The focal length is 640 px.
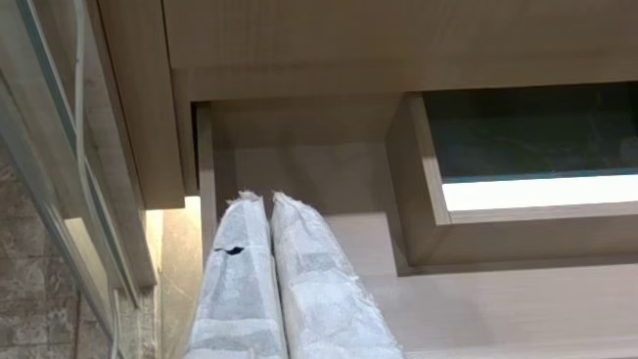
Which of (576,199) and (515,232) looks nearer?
(515,232)

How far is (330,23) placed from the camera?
63.2 centimetres

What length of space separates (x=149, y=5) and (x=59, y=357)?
55.1cm

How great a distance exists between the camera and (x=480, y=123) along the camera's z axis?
99.5 cm

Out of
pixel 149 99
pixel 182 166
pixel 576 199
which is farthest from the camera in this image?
pixel 576 199

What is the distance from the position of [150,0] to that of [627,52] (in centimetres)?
51.5

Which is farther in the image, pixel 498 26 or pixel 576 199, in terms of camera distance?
pixel 576 199

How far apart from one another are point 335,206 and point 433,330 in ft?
0.649

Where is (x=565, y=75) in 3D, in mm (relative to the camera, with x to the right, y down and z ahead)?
(268, -112, 780)

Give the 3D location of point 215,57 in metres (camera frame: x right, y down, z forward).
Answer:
(-0.106, -0.121, 0.639)

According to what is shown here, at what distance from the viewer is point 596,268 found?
88.6cm

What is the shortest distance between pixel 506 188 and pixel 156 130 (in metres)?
0.503

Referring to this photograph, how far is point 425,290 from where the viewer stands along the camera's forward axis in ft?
2.683

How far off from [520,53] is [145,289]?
1.913 feet

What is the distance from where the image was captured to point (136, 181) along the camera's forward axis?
75.0 centimetres

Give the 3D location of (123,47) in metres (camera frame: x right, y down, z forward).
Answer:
(-0.191, -0.127, 0.603)

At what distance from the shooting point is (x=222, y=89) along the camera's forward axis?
69.2 cm

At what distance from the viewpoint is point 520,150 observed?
3.219 ft

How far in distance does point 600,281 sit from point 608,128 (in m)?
0.258

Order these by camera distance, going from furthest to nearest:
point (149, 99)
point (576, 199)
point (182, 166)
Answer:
1. point (576, 199)
2. point (182, 166)
3. point (149, 99)

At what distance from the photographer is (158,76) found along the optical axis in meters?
0.643

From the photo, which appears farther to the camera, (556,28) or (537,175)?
(537,175)

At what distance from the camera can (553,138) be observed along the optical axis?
3.285 feet
